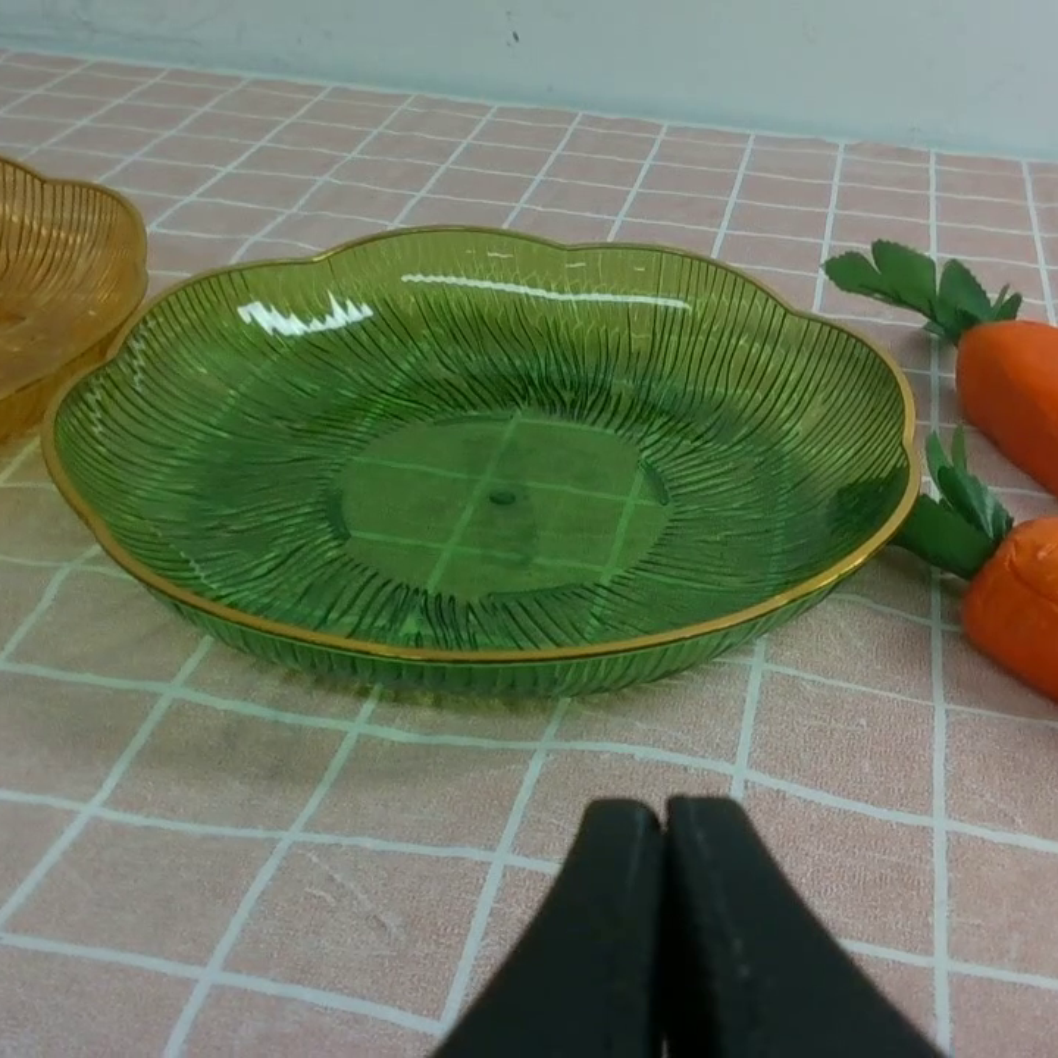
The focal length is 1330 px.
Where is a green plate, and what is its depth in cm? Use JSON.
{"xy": [476, 460], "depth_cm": 43.6}
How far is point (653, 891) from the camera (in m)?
0.097
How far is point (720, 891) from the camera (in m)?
0.096
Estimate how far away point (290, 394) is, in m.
0.447
